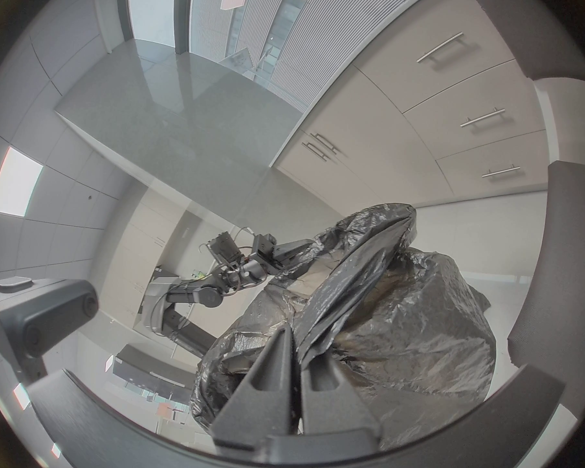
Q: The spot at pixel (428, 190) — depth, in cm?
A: 61.8 cm
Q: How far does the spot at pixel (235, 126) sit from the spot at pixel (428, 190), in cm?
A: 116.4 cm
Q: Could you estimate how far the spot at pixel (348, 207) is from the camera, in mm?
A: 1109 mm
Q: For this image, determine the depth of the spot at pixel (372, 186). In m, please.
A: 0.809 m
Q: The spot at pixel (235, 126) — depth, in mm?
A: 965 mm
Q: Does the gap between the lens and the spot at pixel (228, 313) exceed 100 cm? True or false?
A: true
